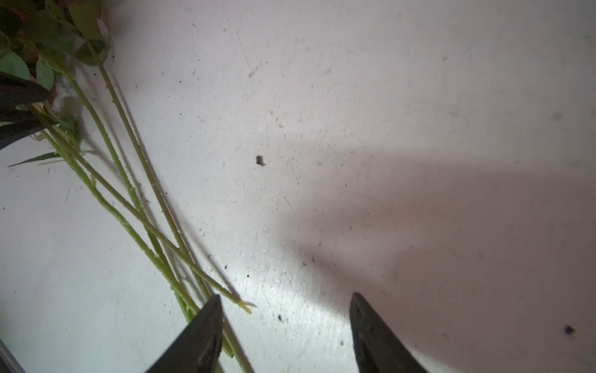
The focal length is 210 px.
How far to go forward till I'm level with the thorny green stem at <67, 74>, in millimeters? 194
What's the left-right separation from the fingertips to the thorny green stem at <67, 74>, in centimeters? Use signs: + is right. -24.7
